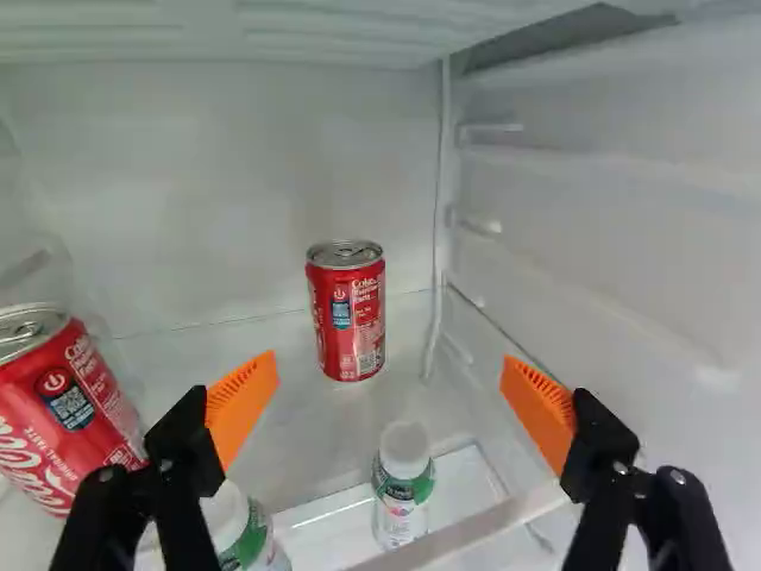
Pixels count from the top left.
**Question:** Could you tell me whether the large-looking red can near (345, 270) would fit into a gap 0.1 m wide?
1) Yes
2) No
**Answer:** 1)

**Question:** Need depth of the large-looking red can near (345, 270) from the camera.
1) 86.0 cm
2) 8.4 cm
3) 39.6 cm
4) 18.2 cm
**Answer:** 4)

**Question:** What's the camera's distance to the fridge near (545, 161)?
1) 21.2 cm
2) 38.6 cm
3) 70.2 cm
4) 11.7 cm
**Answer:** 1)

